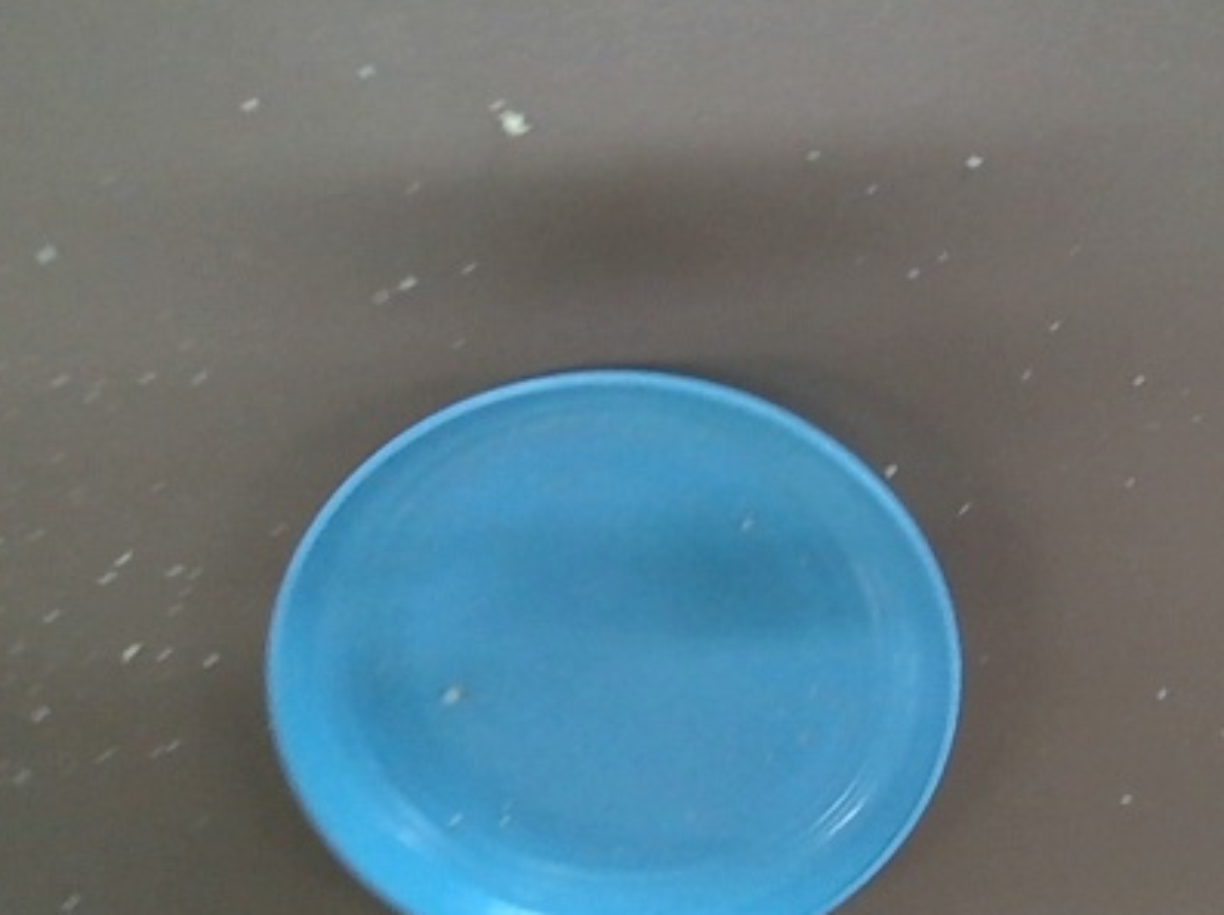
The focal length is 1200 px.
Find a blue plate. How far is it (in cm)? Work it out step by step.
Location: (612, 648)
Opposite edges: (269, 673), (960, 673)
Size in pixels = 960 - 269 = 691 px
Physical size ≈ 19.8 cm
Depth = focal length * physical size / size in pixels = 1200 * 19.8 / 691 = 34.4 cm
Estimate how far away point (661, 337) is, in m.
0.334
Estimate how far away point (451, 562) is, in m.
0.343
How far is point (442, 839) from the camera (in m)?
0.373
